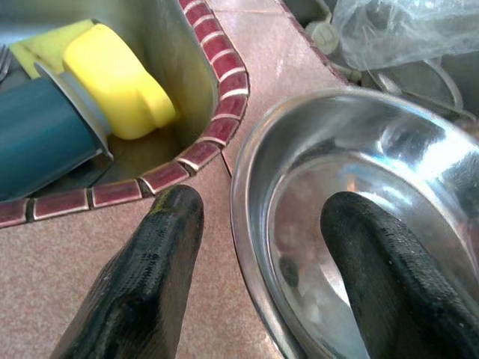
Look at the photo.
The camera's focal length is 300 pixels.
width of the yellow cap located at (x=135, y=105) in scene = 1.9 inches
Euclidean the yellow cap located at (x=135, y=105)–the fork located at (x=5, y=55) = 8.1 inches
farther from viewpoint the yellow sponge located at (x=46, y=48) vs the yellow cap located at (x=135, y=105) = the yellow sponge
